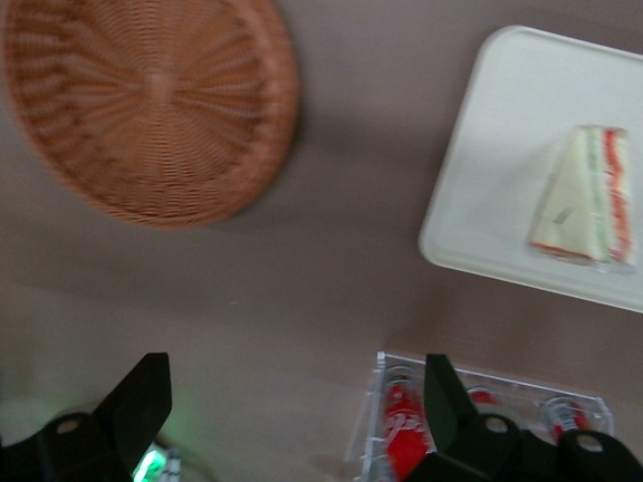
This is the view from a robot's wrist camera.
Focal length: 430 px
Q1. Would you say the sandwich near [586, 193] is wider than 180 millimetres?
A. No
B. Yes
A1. A

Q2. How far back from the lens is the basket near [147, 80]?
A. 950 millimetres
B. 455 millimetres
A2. B

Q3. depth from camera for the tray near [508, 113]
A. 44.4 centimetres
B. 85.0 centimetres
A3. A

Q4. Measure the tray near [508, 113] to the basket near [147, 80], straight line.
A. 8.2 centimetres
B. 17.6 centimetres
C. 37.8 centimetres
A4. C

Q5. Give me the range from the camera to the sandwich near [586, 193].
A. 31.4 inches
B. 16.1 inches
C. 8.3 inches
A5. B

